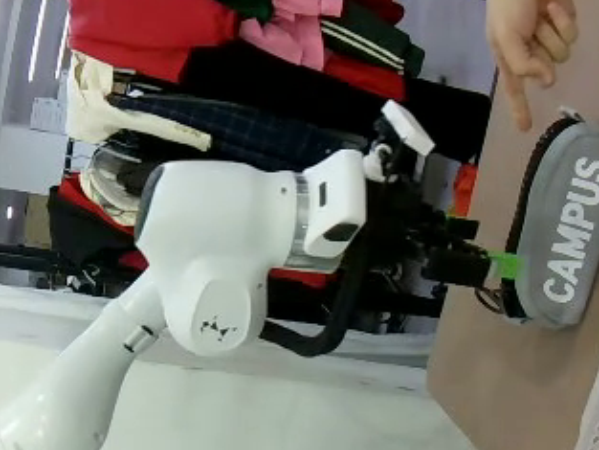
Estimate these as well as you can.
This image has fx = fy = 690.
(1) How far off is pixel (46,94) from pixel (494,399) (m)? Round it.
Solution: 5.8 m
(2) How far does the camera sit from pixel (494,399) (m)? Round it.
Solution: 0.8 m
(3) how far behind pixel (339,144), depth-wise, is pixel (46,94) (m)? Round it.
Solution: 4.0 m
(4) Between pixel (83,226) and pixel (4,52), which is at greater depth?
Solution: pixel (4,52)
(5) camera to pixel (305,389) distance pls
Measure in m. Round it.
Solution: 1.9 m
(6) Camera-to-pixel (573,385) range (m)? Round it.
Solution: 0.7 m
